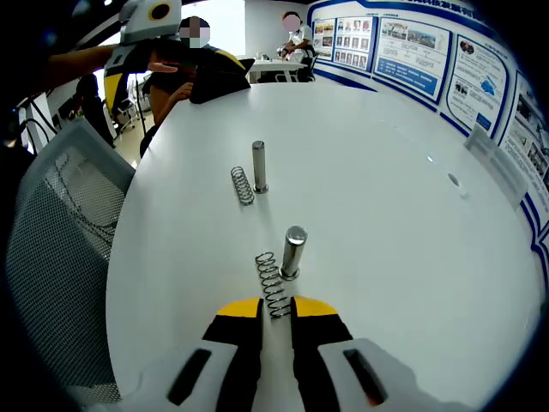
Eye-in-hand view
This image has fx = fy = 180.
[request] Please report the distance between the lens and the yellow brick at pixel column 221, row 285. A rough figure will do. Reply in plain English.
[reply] I can't find the yellow brick in this picture.
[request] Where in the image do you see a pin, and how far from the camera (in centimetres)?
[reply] column 292, row 251, 10 cm
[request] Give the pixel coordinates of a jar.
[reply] I'd need a view that shows the jar, and this one doesn't.
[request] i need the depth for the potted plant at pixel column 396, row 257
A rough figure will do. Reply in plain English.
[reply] I can't see the potted plant here.
